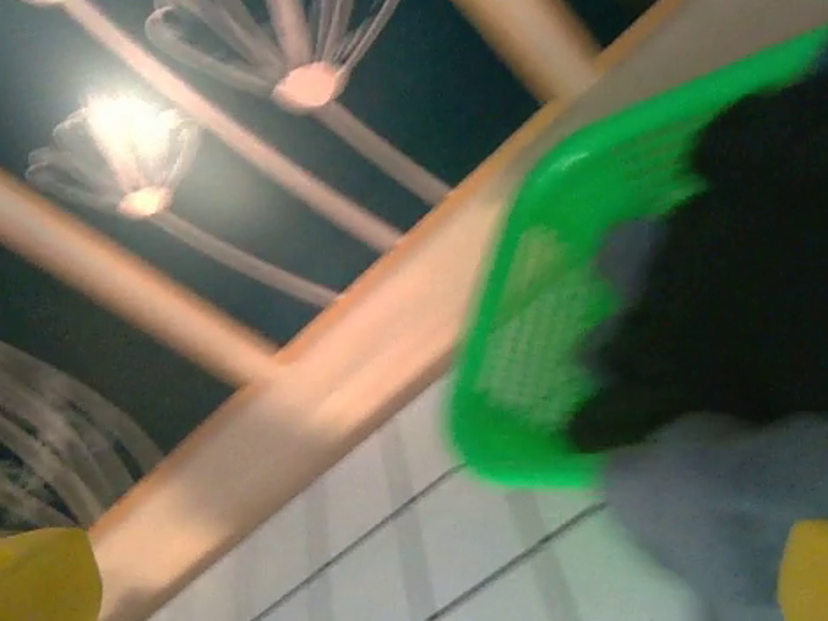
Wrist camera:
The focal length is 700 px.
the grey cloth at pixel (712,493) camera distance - 10.7 in
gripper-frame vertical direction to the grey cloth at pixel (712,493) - down
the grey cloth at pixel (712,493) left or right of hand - right
